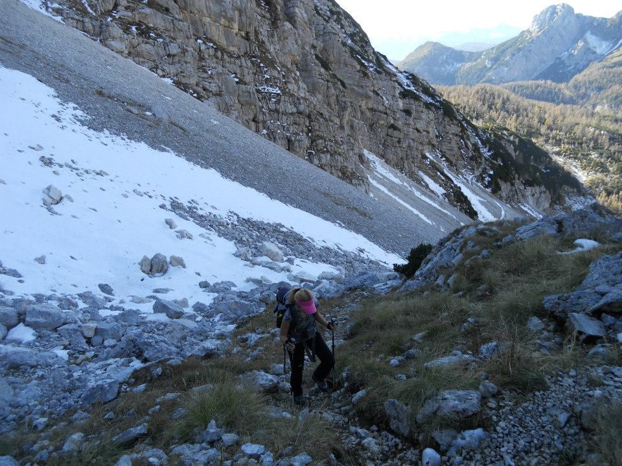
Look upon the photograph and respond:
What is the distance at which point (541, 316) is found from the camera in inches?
199

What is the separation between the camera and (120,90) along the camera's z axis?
926 inches

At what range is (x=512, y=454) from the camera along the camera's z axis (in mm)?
3033

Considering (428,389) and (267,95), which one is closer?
(428,389)

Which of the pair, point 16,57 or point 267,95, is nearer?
point 16,57

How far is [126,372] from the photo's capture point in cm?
578

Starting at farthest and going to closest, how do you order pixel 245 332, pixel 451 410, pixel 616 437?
pixel 245 332 > pixel 451 410 > pixel 616 437

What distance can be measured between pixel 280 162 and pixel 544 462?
27170 mm

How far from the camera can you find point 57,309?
6812 mm

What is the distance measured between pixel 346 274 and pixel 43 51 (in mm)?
23910

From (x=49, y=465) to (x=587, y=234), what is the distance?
369 inches

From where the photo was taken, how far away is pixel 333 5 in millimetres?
78000

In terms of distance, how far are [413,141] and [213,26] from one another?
146 ft

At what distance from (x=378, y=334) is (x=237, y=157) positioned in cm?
2069

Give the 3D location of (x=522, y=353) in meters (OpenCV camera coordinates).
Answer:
(2.32, 1.33, 3.95)

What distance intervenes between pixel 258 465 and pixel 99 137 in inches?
672

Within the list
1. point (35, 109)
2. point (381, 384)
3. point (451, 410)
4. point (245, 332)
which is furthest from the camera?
point (35, 109)

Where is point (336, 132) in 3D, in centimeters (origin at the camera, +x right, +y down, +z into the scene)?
(335, -1318, 4712)

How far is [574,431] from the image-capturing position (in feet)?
9.96

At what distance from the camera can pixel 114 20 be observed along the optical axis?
108 ft

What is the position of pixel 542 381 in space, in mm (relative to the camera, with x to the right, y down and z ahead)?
(2307, 1481, 3588)

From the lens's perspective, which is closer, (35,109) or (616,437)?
(616,437)

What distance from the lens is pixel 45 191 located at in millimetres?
10117
